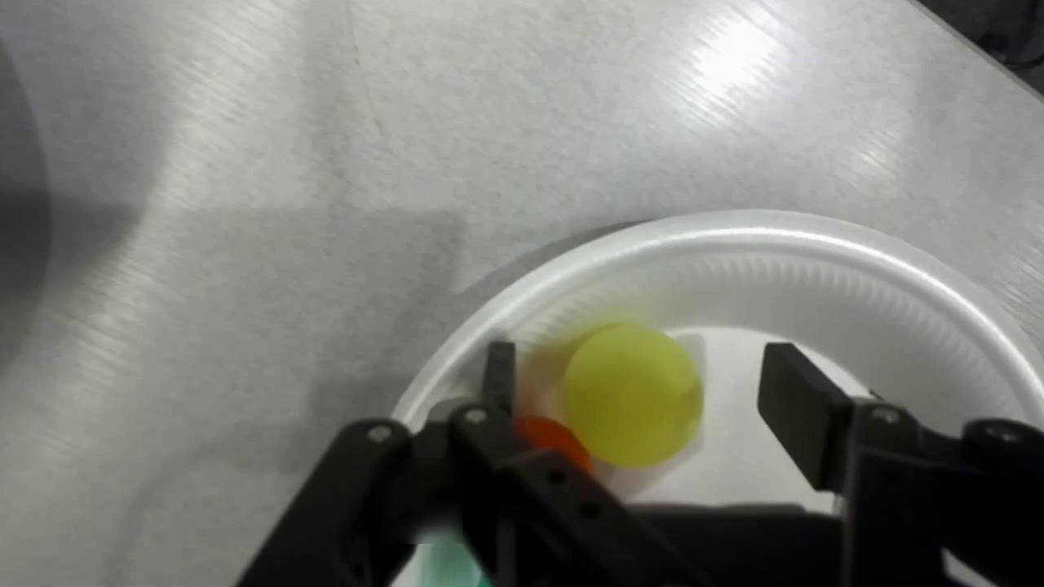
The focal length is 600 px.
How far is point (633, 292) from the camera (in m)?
0.169
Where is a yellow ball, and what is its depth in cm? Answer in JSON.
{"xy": [632, 386], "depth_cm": 16.5}
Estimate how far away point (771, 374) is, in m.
0.157
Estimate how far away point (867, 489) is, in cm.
9.1
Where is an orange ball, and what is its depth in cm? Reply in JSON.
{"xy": [549, 433], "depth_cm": 17.1}
